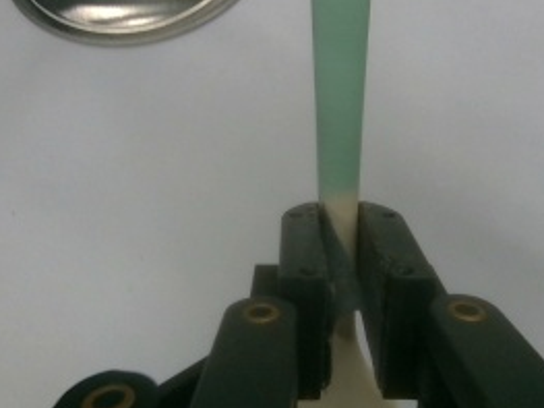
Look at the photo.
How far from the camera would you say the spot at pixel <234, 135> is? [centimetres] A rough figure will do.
Around 21 centimetres
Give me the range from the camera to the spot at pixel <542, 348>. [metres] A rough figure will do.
Around 0.17 metres
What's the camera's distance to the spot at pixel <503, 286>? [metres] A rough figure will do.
Around 0.18 metres
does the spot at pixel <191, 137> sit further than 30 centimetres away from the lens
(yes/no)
No
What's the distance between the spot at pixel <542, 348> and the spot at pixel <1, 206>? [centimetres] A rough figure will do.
Around 24 centimetres
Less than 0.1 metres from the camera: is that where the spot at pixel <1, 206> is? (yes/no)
No
